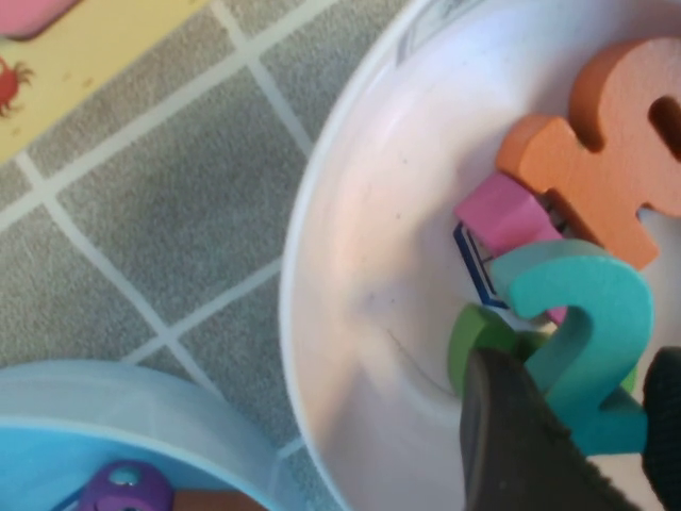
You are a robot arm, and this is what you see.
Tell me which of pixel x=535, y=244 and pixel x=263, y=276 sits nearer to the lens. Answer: pixel x=535, y=244
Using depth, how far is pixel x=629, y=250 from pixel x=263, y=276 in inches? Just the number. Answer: 3.0
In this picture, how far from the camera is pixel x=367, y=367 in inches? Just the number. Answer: 5.4
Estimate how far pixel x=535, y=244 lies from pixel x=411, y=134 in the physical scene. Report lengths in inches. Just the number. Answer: 1.3
